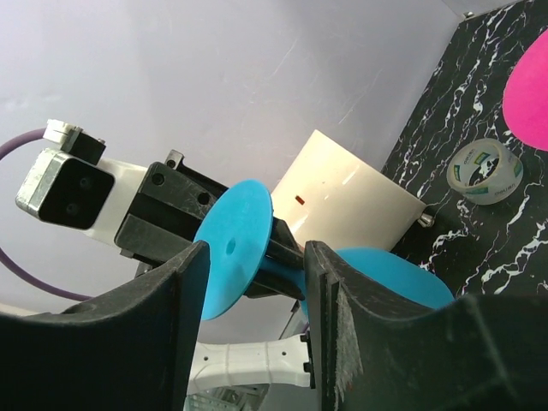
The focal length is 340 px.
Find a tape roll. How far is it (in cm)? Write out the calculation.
Position in the image: (482, 160)
Edge pixels: (459, 150), (509, 194)
Span in pixels = √((509 - 459)² + (194 - 150)²) = 67 px
Actual span ≈ 10.3 cm
Distance = focal length · actual span / span in pixels = 340 · 10.3 / 67 = 52.3 cm
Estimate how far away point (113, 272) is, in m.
0.702
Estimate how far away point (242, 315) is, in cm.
82.1
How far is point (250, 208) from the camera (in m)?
0.166
